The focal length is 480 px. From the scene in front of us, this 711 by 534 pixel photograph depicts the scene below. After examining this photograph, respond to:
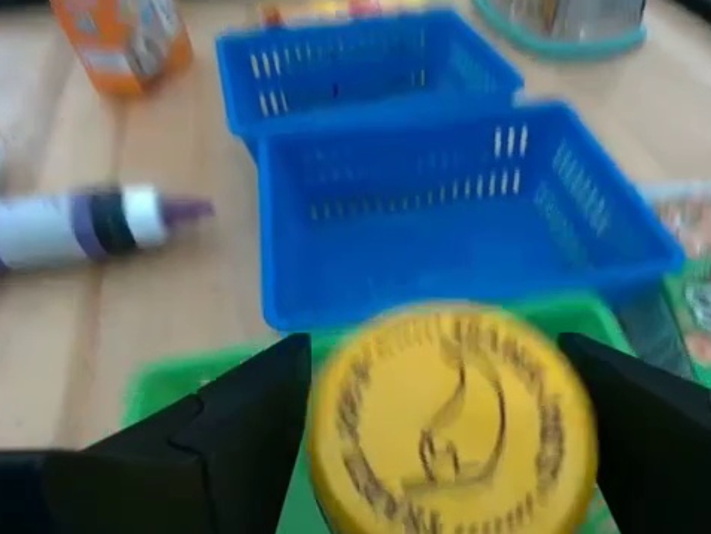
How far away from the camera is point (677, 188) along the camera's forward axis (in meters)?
0.210

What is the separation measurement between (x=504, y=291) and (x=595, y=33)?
319 millimetres

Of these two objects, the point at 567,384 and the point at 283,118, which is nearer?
the point at 567,384

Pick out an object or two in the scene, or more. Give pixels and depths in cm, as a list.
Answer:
- yellow-lidded jar (450, 419): 7.0 cm

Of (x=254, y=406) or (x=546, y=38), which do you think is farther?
(x=546, y=38)

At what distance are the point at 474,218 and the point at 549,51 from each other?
0.205 metres

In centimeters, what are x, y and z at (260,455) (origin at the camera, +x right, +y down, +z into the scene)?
(-1.5, 3.0, 7.6)

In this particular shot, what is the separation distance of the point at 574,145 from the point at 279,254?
0.483 feet

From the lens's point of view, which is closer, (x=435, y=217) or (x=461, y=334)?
(x=461, y=334)

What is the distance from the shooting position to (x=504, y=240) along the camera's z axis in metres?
0.248

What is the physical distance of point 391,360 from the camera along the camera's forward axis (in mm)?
76

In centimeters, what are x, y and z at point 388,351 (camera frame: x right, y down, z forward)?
(0.5, 1.3, 7.7)

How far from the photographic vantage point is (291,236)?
0.218m

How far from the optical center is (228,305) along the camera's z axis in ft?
0.773

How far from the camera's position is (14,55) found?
411 mm

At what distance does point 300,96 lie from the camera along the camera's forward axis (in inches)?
12.95

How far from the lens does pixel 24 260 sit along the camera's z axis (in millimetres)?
239

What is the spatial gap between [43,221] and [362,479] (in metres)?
0.228
